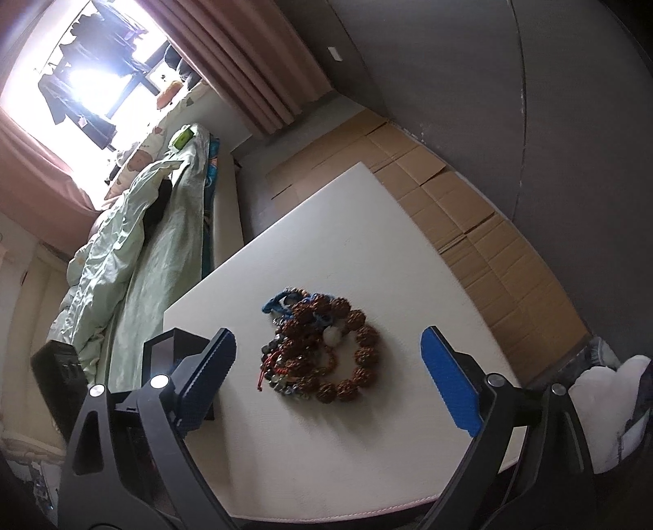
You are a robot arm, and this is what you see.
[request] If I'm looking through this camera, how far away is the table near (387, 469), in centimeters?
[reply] 14.8 cm
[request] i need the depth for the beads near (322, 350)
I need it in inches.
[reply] 9.0 in
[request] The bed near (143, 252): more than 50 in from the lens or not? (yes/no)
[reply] no
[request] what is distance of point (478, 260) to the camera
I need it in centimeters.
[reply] 60.4 cm
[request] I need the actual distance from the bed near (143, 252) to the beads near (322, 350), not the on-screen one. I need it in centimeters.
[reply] 72.6 cm
